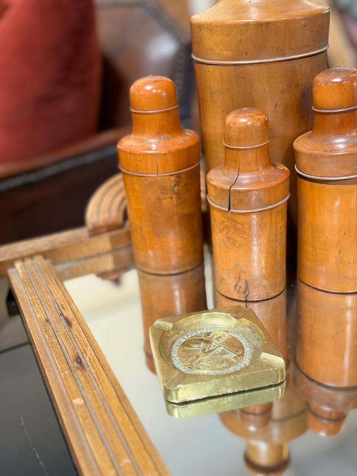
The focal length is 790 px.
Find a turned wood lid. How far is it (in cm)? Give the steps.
Pixel: (247, 166)
Edges: (247, 107), (248, 211)
Span in the image = sqrt((248 - 247)^2 + (211 - 107)^2) = 104 px
Real span: about 8.8 cm
Depth = focal length * real span / span in the image = 790 * 8.8 / 104 = 66.8 cm
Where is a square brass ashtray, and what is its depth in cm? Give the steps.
Pixel: (215, 361)
Edges: (154, 355), (284, 368)
Span in the image = sqrt((284 - 154)^2 + (368 - 355)^2) = 131 px
Real span: about 10.3 cm
Depth = focal length * real span / span in the image = 790 * 10.3 / 131 = 62.1 cm
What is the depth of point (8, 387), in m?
0.67
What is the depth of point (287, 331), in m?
0.71
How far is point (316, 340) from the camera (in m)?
0.70
